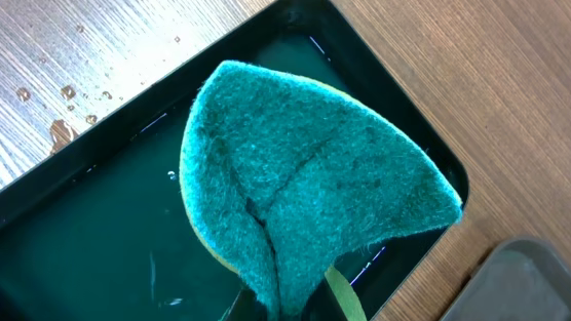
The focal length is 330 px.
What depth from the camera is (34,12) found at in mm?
215

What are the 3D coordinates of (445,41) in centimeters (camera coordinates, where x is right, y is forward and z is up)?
(14.4, 29.7, 10.7)

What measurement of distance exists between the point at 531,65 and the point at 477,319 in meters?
0.243

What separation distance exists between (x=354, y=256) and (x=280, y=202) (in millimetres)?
173

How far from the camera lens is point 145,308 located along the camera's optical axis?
0.203 metres

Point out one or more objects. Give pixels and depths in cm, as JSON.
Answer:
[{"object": "teal sponge", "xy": [308, 183], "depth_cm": 8.3}, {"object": "glossy black tray", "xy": [42, 233], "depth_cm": 19.5}]

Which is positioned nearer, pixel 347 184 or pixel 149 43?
pixel 347 184

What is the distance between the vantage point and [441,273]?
0.258 metres

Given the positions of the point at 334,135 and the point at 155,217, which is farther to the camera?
the point at 155,217

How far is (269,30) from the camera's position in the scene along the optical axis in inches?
9.20

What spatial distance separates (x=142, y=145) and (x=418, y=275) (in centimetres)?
22.1

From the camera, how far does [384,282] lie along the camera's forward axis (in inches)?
8.40

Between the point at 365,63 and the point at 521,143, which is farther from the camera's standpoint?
the point at 521,143

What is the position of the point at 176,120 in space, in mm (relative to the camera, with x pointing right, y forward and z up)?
(-73, 223, 27)

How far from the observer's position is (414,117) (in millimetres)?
229

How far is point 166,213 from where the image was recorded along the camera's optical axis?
0.703 ft

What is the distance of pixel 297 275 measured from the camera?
7.9 centimetres
